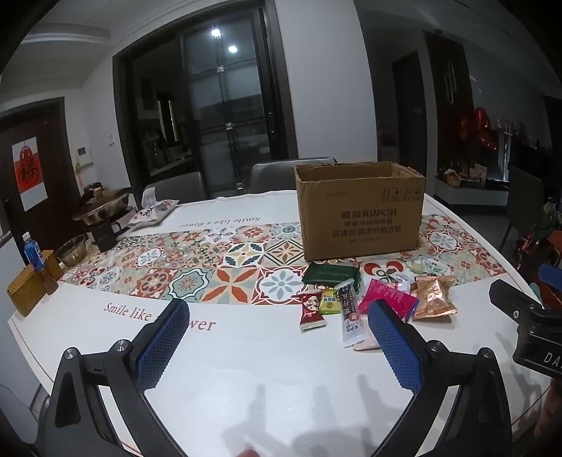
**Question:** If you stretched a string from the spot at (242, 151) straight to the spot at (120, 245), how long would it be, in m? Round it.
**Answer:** Approximately 1.25m.

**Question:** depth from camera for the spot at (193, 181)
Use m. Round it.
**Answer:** I'd estimate 0.96m.

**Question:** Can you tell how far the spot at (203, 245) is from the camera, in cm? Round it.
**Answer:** I'd say 51cm.

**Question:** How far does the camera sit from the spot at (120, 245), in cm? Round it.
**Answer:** Approximately 60cm.

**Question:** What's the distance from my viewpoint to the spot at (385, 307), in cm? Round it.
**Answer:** Roughly 9cm from the viewpoint.

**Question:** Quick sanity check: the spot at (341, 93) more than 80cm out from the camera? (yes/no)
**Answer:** yes

